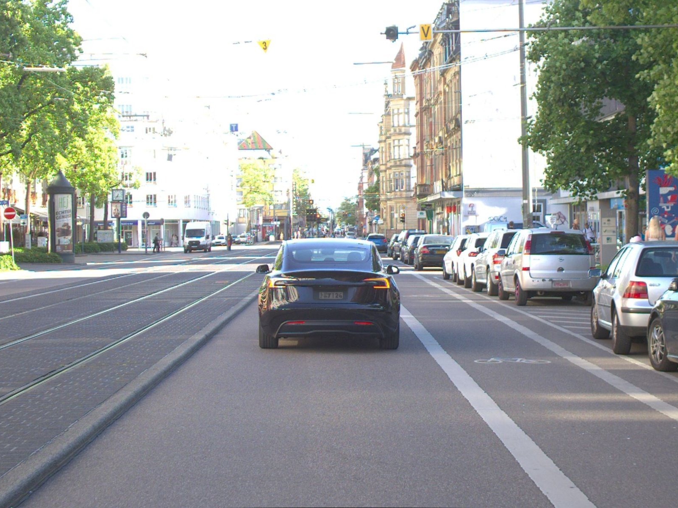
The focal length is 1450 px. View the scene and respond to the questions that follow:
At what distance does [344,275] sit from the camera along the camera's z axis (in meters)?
17.8

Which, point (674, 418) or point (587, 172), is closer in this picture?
point (674, 418)

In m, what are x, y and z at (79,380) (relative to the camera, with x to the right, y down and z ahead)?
(-2.69, 1.31, 15.07)

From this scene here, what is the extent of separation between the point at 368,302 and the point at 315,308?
65cm

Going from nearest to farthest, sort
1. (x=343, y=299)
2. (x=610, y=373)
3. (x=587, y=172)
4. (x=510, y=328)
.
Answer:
(x=610, y=373)
(x=343, y=299)
(x=510, y=328)
(x=587, y=172)

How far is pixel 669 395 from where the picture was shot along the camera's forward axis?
47.6ft

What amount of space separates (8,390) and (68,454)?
15.8ft

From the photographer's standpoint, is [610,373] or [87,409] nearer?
[87,409]

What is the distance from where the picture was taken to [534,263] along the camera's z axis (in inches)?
1186

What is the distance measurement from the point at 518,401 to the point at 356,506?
559 centimetres

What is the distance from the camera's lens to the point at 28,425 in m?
11.5

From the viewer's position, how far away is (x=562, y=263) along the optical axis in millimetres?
29951

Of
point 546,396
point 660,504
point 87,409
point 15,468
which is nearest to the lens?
point 660,504

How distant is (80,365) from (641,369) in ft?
21.7

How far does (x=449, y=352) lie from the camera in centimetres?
1933

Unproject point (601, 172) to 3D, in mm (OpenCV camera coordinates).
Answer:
(8112, -2501, 44752)

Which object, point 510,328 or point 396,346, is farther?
point 510,328

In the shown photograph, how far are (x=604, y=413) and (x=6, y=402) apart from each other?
5362mm

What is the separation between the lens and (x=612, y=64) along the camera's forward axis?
44635 millimetres

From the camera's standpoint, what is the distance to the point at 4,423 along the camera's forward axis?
11556 mm

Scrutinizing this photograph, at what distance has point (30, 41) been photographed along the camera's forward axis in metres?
73.8

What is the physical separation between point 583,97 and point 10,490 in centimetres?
3832

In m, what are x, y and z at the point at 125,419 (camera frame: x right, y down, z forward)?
(-1.74, 1.34, 11.85)
